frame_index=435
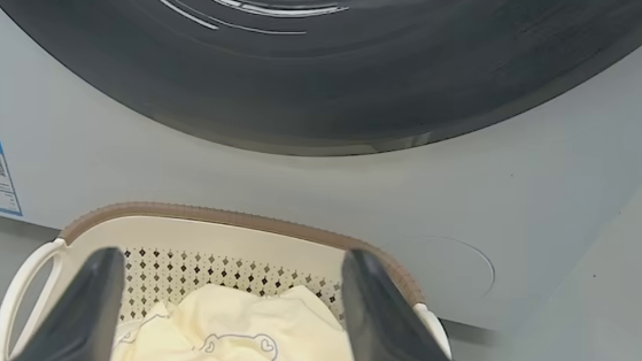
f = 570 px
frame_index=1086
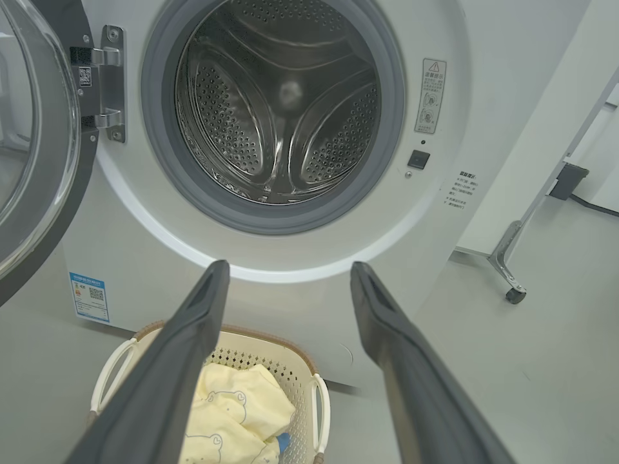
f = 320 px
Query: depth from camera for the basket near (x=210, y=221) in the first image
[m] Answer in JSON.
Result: {"value_m": 0.470}
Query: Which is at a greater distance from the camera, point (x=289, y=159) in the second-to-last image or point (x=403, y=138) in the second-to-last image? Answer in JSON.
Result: {"value": "point (x=289, y=159) in the second-to-last image"}
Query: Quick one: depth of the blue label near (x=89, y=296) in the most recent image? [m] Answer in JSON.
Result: {"value_m": 0.535}
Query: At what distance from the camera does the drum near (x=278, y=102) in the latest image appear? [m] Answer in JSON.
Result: {"value_m": 0.428}
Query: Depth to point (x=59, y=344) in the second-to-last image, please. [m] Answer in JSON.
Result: {"value_m": 0.079}
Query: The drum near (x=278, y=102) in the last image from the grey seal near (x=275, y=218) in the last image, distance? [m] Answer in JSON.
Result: {"value_m": 0.162}
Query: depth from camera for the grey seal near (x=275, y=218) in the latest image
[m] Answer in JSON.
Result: {"value_m": 0.466}
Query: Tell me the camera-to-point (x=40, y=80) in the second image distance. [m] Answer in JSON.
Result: {"value_m": 0.263}
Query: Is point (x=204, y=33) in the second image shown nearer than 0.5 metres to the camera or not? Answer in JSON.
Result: {"value": true}
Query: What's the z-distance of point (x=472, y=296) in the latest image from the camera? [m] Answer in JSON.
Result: {"value_m": 1.084}
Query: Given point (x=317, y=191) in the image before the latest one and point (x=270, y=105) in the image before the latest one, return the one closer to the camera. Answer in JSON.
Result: {"value": "point (x=270, y=105) in the image before the latest one"}
